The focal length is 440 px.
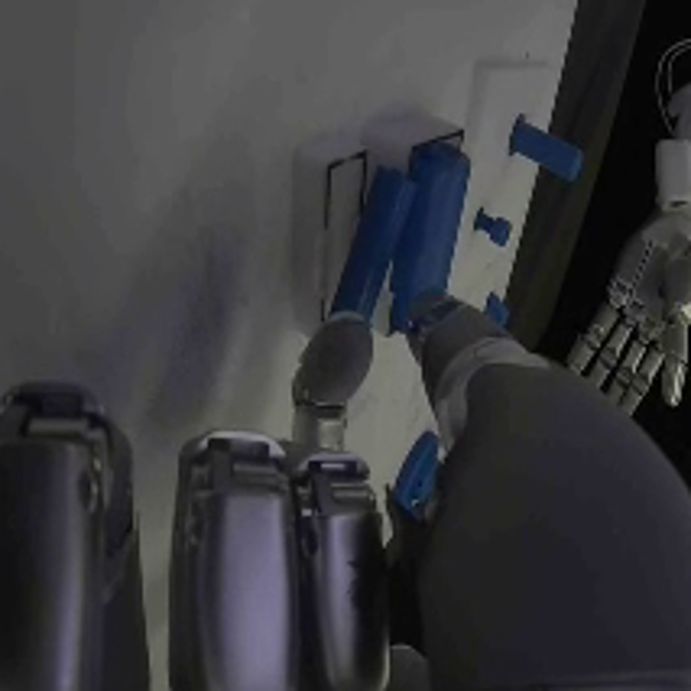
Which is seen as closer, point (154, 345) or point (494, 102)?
point (154, 345)

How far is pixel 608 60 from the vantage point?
424mm

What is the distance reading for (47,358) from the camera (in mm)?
89

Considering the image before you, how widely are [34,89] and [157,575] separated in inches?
5.21

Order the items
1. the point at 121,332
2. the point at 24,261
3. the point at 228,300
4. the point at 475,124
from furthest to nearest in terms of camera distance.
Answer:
the point at 475,124, the point at 228,300, the point at 121,332, the point at 24,261

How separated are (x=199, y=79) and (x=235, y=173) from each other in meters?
0.02

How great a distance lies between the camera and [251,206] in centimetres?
12.4

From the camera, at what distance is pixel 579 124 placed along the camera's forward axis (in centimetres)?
41.1

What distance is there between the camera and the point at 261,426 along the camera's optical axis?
0.17m

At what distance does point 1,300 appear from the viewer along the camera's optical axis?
77 millimetres

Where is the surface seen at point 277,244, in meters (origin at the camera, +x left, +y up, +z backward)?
(0.022, 0.026, -0.139)

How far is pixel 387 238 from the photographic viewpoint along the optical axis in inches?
5.63

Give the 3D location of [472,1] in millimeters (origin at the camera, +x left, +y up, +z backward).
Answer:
(-53, 122, -167)

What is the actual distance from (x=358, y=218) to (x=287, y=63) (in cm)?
4.9

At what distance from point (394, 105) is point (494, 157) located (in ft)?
0.35

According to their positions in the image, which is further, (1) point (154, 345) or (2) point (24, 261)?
(1) point (154, 345)

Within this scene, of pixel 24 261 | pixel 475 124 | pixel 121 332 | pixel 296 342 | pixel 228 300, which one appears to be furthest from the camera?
pixel 475 124

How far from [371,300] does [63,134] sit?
10.0 centimetres

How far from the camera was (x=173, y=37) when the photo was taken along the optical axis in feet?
0.28

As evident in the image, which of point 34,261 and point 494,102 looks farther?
point 494,102

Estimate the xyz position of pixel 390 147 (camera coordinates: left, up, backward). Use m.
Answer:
(-0.015, 0.054, -0.144)

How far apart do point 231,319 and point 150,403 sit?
3.2 centimetres

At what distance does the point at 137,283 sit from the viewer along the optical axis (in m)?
0.10
